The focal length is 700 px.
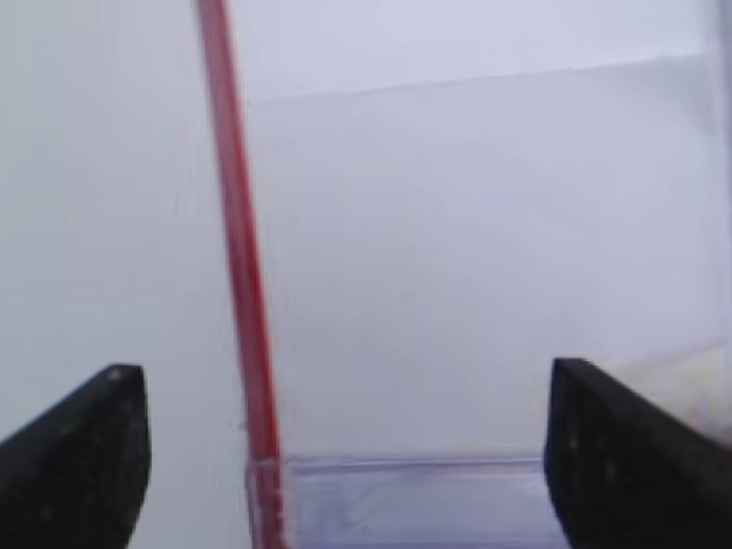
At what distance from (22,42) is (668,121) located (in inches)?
8.45

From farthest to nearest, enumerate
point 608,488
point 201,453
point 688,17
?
1. point 201,453
2. point 688,17
3. point 608,488

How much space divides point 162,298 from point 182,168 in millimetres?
46

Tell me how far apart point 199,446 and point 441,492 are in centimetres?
8.7

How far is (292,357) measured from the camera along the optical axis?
245mm

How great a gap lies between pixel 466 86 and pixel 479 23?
0.065 ft

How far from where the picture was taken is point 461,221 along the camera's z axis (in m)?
0.233

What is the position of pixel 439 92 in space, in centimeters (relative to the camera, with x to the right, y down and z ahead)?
(2.4, -5.9, 22.7)

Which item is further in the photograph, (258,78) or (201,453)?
(201,453)

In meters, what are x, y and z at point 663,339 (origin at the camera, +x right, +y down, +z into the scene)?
(0.097, 0.021, 0.235)

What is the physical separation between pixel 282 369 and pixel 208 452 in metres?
0.042

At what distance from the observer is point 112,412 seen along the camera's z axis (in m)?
0.103

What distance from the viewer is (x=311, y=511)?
25.3 centimetres

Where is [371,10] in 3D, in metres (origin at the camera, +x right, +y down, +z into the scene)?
(0.002, -0.085, 0.225)

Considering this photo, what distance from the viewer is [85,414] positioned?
0.316 ft

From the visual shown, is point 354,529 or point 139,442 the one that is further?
point 354,529

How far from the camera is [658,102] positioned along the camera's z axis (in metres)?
0.223

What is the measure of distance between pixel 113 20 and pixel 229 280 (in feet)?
0.312

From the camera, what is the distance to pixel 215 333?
0.806 feet

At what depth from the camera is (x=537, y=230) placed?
0.761ft

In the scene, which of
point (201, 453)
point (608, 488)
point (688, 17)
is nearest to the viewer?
point (608, 488)

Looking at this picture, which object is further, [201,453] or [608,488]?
[201,453]

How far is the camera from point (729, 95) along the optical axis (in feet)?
0.722
